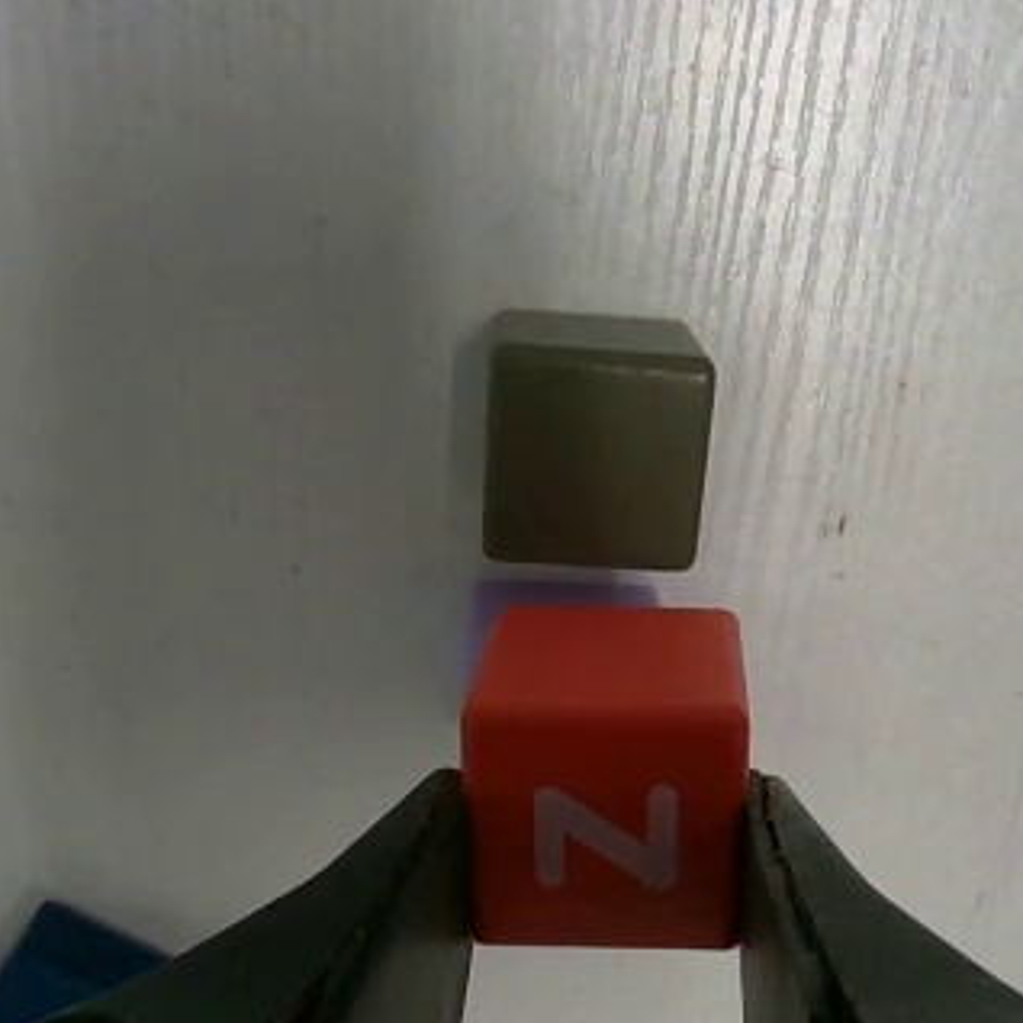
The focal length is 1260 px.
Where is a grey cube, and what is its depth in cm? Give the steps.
Position in the image: (603, 400)
Endpoints: (492, 435), (707, 447)
Apparent size = √((707 - 492)² + (447 - 435)²) = 215 px
Actual size ≈ 2.8 cm
Depth = focal length × actual size / apparent size = 1260 × 2.8 / 215 = 16.4 cm
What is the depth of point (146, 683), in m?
0.202
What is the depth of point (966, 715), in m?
0.220
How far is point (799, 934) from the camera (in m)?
0.096
